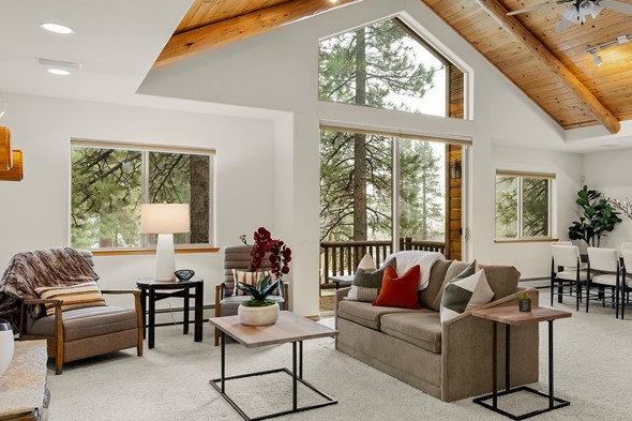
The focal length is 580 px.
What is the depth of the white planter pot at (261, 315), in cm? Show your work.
Opposite edges: (237, 316), (279, 314)
True size ≈ 28.2 cm
Apparent size = sqrt((279 - 237)^2 + (316 - 314)^2) = 42 px
Depth = focal length * true size / apparent size = 580 * 28.2 / 42 = 389.4 cm
